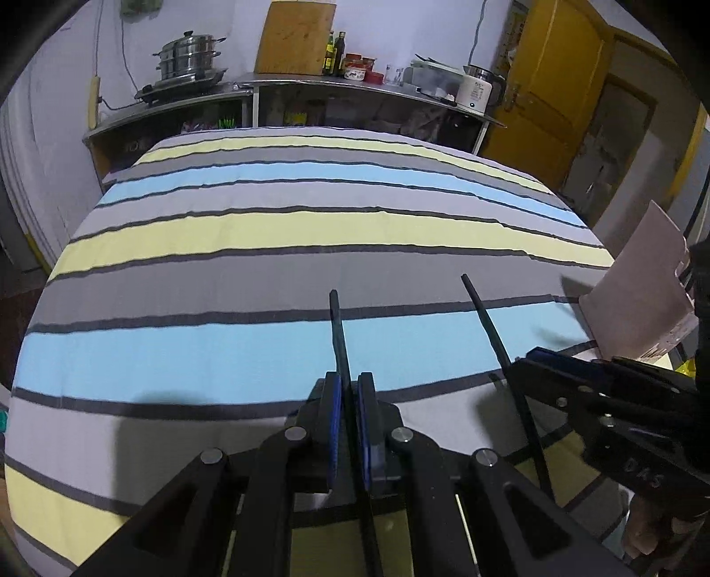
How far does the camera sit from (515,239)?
0.241 metres

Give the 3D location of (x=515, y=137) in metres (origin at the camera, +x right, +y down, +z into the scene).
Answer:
(0.894, -0.944, 1.066)

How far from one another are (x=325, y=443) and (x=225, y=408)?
0.195ft

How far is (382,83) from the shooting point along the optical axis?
98.0 centimetres

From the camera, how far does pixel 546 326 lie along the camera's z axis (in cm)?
17.4

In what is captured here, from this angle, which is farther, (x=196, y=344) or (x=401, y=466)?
(x=196, y=344)

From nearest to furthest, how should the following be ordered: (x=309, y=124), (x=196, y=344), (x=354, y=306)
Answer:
(x=196, y=344) < (x=354, y=306) < (x=309, y=124)

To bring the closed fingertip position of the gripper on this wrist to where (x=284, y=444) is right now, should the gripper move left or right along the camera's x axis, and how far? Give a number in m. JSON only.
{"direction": "left", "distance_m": 0.020}

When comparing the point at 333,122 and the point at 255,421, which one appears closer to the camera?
the point at 255,421

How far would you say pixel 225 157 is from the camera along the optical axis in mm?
255

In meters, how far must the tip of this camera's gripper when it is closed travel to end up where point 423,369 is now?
0.039

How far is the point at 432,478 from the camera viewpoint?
5.9cm

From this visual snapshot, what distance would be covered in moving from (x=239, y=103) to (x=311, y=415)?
42.81 inches

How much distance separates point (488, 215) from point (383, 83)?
4.061 feet

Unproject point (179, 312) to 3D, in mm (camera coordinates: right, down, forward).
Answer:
(-98, 1, 133)

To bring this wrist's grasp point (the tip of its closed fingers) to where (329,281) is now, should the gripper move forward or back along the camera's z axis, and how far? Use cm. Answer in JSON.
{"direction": "forward", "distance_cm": 3.3}

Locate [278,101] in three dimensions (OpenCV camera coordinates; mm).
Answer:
(-333, -950, 940)

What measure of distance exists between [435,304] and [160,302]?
170 millimetres

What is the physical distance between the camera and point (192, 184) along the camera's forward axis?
8.33 inches

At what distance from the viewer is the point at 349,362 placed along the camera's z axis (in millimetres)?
135

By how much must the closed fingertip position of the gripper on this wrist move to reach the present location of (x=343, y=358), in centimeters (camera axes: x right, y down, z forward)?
(-0.4, -1.1, 0.5)

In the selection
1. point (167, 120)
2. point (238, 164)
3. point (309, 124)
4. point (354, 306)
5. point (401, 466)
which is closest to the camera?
point (401, 466)

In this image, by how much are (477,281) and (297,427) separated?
16.3cm

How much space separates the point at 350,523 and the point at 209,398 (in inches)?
3.33

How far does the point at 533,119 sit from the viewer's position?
96.6 centimetres

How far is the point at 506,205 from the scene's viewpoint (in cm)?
29.5

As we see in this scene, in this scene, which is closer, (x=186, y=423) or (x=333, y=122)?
(x=186, y=423)
